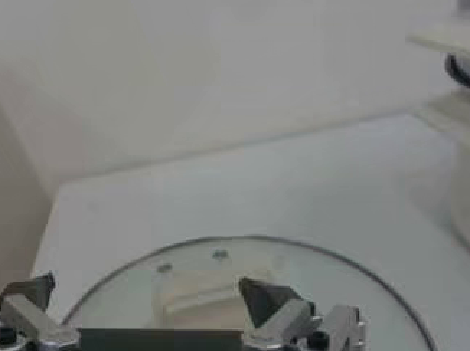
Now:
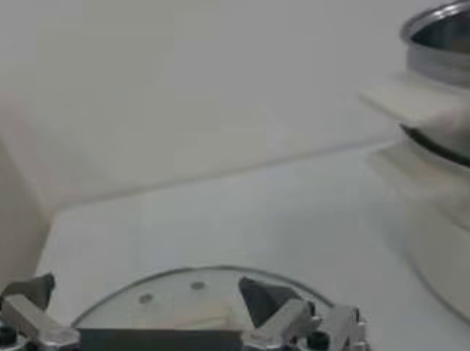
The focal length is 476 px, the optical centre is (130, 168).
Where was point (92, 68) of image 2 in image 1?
[101, 30]
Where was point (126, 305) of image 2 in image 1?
[142, 274]
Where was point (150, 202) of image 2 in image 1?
[160, 174]
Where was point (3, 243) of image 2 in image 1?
[2, 219]
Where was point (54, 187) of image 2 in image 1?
[57, 159]
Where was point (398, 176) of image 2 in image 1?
[454, 126]
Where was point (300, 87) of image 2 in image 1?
[319, 53]
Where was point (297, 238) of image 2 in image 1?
[322, 207]
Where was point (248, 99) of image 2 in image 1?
[265, 66]
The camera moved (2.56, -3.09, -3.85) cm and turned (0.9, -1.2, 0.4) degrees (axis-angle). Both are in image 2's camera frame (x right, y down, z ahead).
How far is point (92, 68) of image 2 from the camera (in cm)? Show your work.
In image 1: (101, 30)
Lens distortion: small
With the camera's turn undone = (101, 30) rotated by (-0.9, 1.2, -0.4) degrees = (110, 38)
Parallax in y = 38 - 68 = -30 px
Pixels from centre = 38 - 168 = -130 px
Depth = (focal length × move down - pixels from centre × move ahead) / parallax = (476 × (-3.09) - (-130) × (-3.85)) / (-30) = (-1470.84 - 500.5) / (-30) = -1971.34 / (-30) = 65.7 cm
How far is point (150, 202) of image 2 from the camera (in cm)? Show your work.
In image 1: (160, 174)
Lens distortion: small
With the camera's turn undone = (160, 174) rotated by (-0.9, 1.2, -0.4) degrees = (170, 181)
Parallax in y = 181 - 202 = -21 px
Pixels from centre = 181 - 168 = 13 px
Depth = (focal length × move down - pixels from centre × move ahead) / parallax = (476 × (-3.09) - 13 × (-3.85)) / (-21) = (-1470.84 - (-50.05)) / (-21) = -1420.79 / (-21) = 67.7 cm
